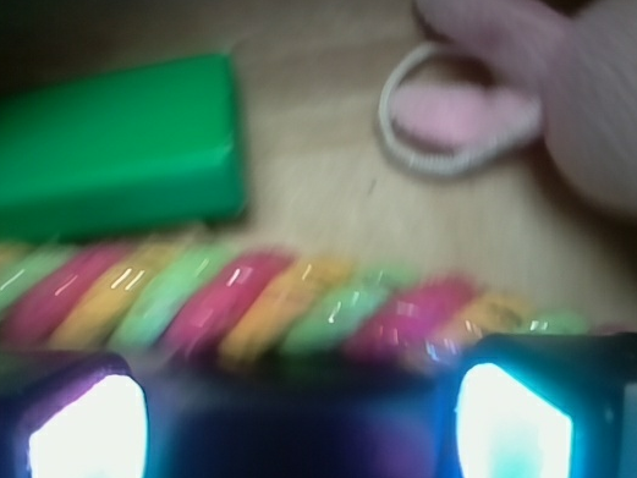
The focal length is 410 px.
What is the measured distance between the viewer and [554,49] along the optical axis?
0.072 meters

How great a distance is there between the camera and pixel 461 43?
0.281 feet

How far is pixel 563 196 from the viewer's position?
9.3 centimetres

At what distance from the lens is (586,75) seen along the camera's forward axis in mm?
68

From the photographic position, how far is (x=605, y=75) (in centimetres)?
6.5

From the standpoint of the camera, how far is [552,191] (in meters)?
0.093

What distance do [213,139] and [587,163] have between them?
0.067 m

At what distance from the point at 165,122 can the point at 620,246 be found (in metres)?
0.100

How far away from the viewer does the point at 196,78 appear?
0.076 metres

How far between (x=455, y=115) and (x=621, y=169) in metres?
0.033

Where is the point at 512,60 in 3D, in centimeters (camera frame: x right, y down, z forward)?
(3.8, -3.4, 7.8)

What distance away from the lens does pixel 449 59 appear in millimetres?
91

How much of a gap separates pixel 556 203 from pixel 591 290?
0.020 meters

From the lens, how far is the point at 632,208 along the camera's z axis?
0.071m

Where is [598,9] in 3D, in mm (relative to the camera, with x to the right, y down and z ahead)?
(49, -40, 67)

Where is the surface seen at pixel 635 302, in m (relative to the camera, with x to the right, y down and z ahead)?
(0.070, 0.014, 0.089)
